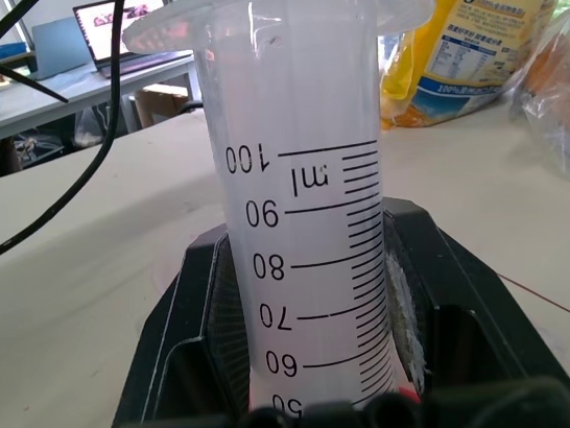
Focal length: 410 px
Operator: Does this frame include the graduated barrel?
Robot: yes
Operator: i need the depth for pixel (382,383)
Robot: 3.3 inches
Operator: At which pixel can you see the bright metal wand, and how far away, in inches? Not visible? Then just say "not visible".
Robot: not visible
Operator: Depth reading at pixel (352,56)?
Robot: 2.8 inches
